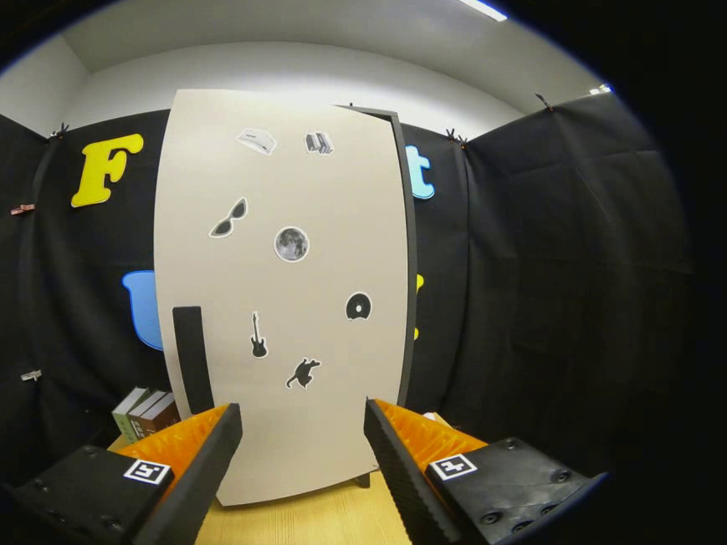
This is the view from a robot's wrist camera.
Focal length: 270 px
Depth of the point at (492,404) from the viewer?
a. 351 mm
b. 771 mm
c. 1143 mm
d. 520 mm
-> c
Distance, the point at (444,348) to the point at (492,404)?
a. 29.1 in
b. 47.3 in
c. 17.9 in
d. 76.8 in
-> c
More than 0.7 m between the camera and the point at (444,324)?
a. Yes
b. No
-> a
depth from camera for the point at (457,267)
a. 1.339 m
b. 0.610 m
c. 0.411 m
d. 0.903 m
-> a
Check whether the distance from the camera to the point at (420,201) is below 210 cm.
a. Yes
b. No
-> a
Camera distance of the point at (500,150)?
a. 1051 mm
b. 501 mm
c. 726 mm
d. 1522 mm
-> a
